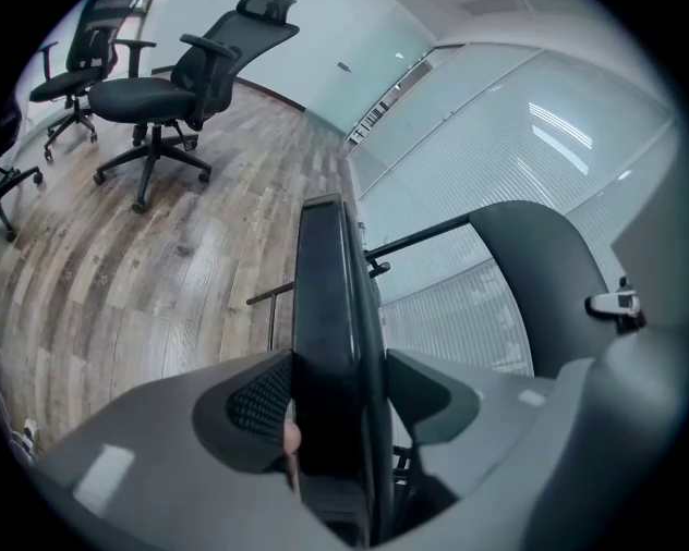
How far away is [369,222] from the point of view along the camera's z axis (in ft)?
4.417

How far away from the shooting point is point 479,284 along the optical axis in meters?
0.589

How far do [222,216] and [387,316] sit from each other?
3.482 feet

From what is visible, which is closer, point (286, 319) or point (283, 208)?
point (286, 319)

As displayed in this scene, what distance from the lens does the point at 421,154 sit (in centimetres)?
99.5

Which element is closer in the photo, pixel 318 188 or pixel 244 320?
pixel 244 320

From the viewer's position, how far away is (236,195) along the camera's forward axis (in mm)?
758

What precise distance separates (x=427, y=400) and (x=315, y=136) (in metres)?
2.607

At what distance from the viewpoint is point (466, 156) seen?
706 millimetres

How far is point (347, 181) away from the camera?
167.1 cm

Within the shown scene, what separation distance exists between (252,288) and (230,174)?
742mm

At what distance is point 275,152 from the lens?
1.122m

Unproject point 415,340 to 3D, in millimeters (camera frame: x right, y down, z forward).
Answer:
(363, 330, 771)

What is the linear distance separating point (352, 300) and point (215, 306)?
2.154 ft

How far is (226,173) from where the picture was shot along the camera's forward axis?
0.758 metres

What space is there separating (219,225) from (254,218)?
0.192m

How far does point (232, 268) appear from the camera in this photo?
624 mm

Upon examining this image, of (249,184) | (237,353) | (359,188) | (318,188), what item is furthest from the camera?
(359,188)

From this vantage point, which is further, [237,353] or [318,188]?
[318,188]

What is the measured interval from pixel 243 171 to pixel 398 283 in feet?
3.990

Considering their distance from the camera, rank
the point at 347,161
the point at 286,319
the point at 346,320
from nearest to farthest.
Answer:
the point at 346,320
the point at 286,319
the point at 347,161

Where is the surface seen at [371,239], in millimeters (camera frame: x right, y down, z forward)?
(212, -289, 1273)

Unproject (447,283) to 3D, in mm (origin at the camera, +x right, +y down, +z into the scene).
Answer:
(489, 40, 711)
